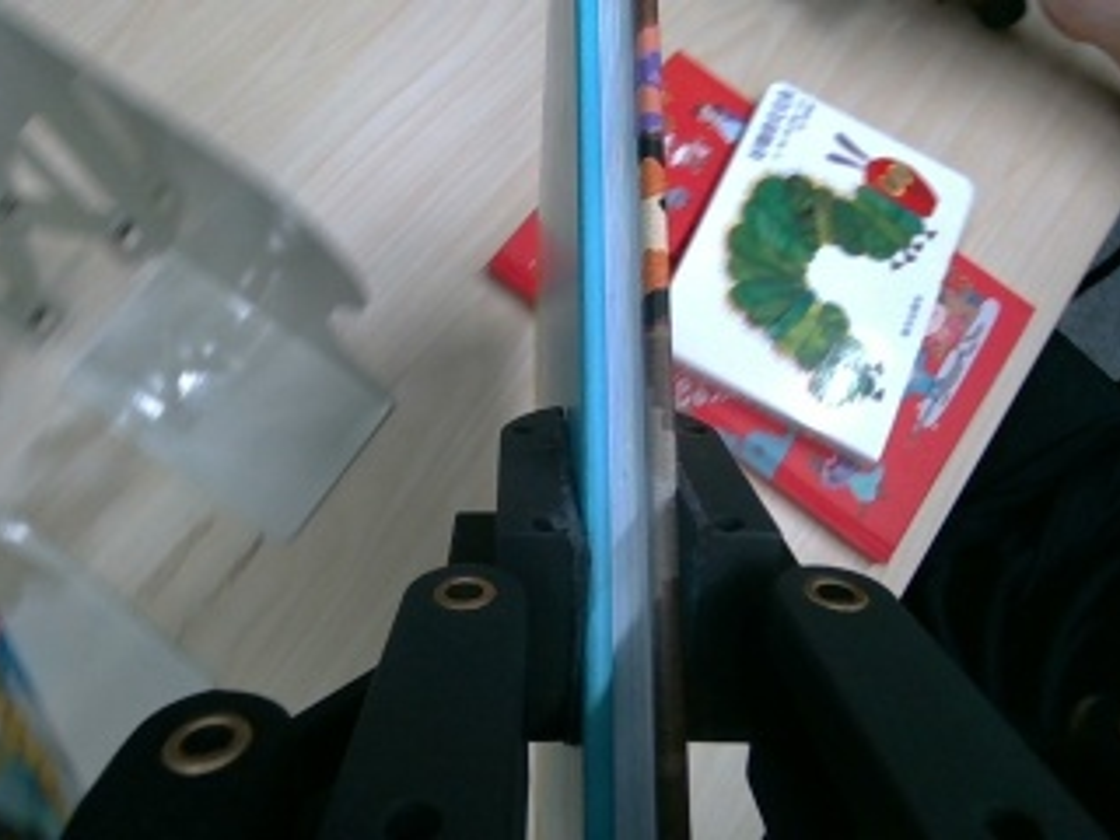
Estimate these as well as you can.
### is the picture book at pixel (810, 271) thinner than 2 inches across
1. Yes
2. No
2.

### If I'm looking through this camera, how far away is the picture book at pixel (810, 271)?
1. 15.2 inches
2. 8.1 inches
1.

